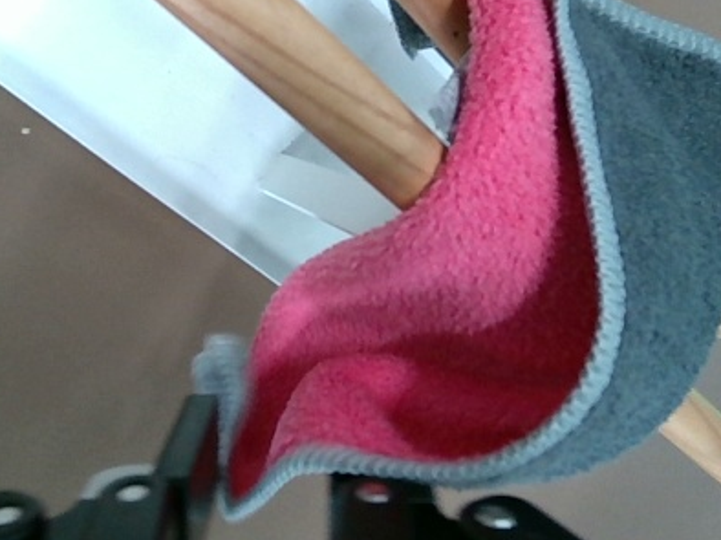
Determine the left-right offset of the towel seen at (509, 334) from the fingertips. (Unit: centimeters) Right 4.2 cm
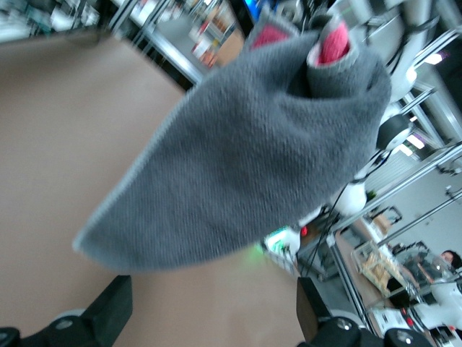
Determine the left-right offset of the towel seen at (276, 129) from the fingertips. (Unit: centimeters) Right 3.4 cm
